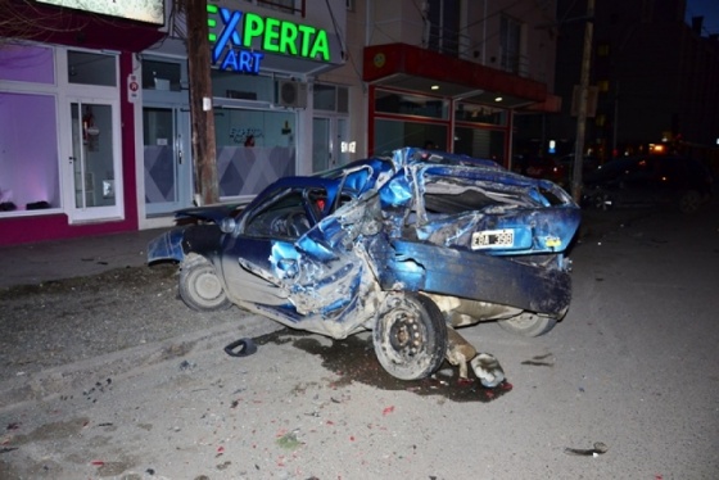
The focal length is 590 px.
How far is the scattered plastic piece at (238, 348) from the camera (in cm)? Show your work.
Edge pixels: (226, 354), (254, 343)
Physical size ≈ 30.0 cm
Size in pixels = √((254 - 226)² + (354 - 343)²) = 30 px
Depth = focal length × physical size / size in pixels = 590 × 30.0 / 30 = 590.0 cm
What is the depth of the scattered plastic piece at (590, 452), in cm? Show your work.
Edge pixels: (565, 452), (606, 445)
Physical size ≈ 28.1 cm
Size in pixels = √((606 - 565)² + (452 - 445)²) = 42 px
Depth = focal length × physical size / size in pixels = 590 × 28.1 / 42 = 394.7 cm
